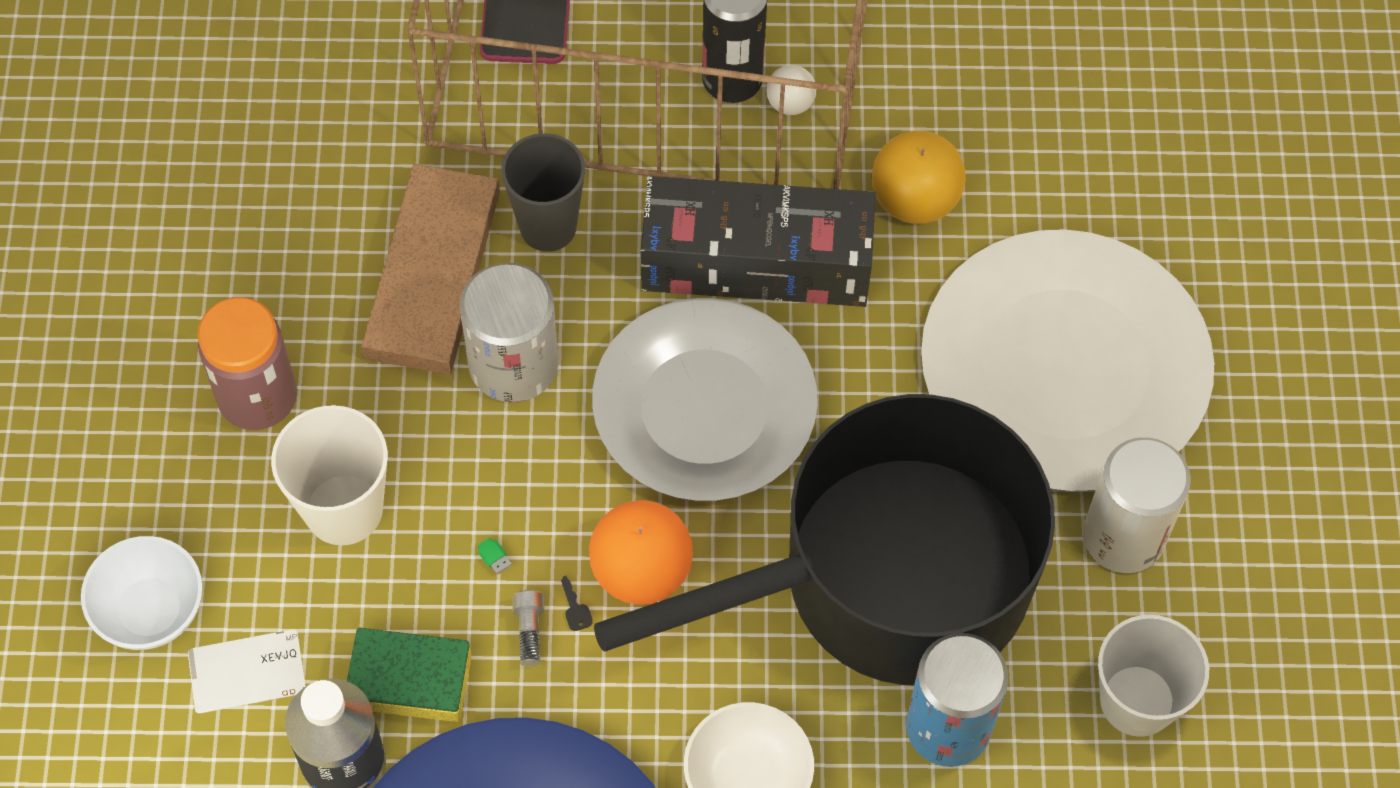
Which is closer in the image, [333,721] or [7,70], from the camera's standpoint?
[333,721]

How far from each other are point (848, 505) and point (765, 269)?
0.206 m

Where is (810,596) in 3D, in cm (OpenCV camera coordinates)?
(8.4, 15.4, 201.7)

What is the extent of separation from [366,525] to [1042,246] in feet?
2.001

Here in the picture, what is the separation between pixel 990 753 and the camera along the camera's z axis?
2.040 metres

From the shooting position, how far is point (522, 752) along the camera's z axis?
202.4cm

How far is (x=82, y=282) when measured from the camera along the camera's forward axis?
221.2 centimetres

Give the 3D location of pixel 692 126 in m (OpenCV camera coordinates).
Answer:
(-0.006, -0.231, 2.285)

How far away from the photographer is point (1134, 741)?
80.51 inches

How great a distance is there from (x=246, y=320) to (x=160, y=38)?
379 millimetres

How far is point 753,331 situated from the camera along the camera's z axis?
218.2 centimetres

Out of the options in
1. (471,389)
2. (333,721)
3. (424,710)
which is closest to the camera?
(333,721)

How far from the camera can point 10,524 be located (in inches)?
83.29

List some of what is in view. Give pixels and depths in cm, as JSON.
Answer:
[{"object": "card", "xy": [246, 671], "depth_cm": 206.2}, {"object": "can", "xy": [509, 332], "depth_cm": 207.2}]

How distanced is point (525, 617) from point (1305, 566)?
0.621 metres

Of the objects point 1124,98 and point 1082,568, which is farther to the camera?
point 1124,98

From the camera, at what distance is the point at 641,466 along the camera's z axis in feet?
6.974

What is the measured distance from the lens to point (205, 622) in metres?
2.081
